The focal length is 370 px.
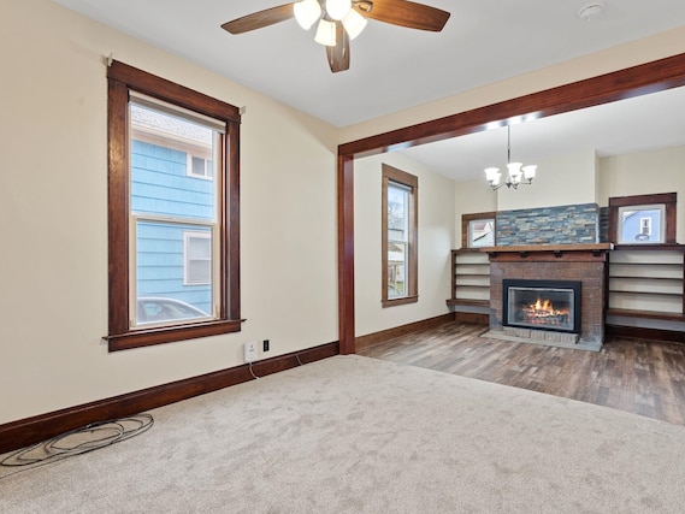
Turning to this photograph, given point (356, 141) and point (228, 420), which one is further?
point (356, 141)

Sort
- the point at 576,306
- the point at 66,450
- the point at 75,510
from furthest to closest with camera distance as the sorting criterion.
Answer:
the point at 576,306 → the point at 66,450 → the point at 75,510

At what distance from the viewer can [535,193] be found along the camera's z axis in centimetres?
567

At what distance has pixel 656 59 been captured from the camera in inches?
93.9

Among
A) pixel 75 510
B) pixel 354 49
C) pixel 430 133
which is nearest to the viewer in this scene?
pixel 75 510

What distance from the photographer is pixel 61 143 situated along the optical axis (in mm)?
2369

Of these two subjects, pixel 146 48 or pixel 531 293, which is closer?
pixel 146 48

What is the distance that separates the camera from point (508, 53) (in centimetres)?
268

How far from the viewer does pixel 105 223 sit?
2.54m

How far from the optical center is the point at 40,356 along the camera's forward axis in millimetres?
2268

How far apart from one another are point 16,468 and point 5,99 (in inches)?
78.9

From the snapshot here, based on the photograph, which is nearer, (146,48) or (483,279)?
(146,48)

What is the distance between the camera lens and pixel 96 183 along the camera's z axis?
98.8 inches

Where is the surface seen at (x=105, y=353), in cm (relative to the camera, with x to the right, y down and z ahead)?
(-157, 64, 253)

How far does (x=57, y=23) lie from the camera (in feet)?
7.75

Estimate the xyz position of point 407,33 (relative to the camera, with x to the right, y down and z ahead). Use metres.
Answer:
(0.45, -1.53, 2.49)

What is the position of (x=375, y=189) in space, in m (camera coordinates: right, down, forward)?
(0.45, -0.93, 5.05)

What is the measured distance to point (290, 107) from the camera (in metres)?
3.77

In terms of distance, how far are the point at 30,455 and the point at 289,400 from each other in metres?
1.51

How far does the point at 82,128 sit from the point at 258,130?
140cm

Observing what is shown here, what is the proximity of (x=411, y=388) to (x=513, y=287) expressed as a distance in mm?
3306

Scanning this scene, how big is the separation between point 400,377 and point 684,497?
2082mm

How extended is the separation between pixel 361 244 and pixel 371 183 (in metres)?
0.87
